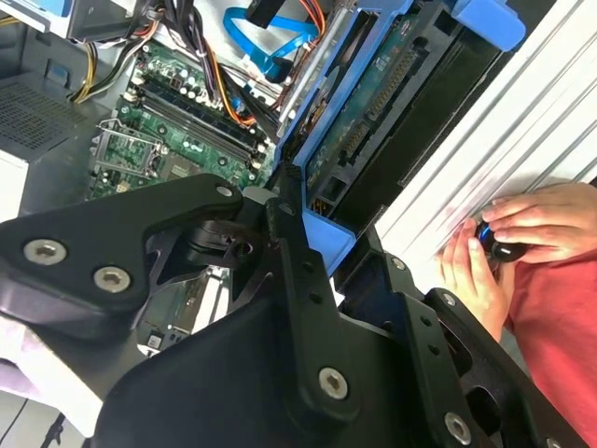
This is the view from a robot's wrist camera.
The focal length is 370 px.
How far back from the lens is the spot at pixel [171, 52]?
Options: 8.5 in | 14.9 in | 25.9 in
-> 14.9 in
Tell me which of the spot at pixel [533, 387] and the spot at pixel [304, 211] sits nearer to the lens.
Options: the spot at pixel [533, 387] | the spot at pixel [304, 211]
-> the spot at pixel [533, 387]
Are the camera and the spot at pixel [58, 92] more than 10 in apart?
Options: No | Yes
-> Yes
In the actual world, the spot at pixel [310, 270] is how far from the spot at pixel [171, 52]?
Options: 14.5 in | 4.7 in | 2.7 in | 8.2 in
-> 14.5 in
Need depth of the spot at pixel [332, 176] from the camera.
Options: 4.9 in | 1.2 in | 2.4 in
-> 4.9 in
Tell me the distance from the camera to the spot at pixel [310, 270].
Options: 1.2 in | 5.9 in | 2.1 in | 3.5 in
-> 3.5 in
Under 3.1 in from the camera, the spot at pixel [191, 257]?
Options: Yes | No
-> No
